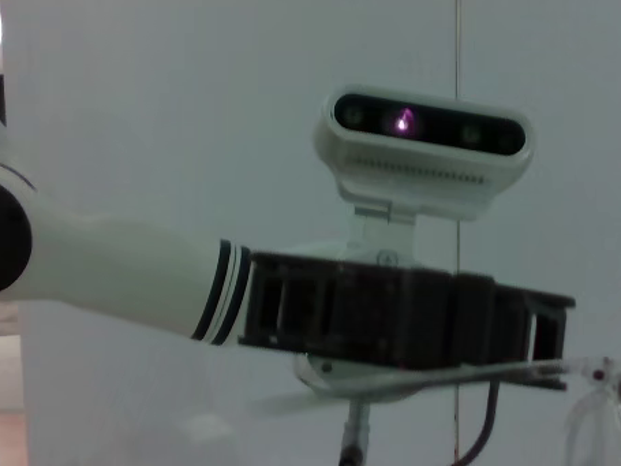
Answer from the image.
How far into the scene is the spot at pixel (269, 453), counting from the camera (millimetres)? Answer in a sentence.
From where the picture was taken, the spot at pixel (269, 453) is about 774 millimetres away.
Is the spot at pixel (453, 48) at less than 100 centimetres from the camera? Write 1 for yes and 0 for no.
1
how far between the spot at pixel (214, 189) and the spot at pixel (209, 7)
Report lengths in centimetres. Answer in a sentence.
A string stretched from the spot at pixel (214, 189) to the spot at pixel (209, 7) would measure 15.6 centimetres.
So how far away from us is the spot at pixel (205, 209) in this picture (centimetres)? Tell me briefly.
The depth of the spot at pixel (205, 209) is 74.8 centimetres.
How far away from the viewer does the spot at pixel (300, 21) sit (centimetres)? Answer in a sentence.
Seen from the camera, the spot at pixel (300, 21) lies at a depth of 71.5 centimetres.
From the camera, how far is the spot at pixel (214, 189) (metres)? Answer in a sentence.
The estimated depth of the spot at pixel (214, 189) from the camera is 0.745 metres.
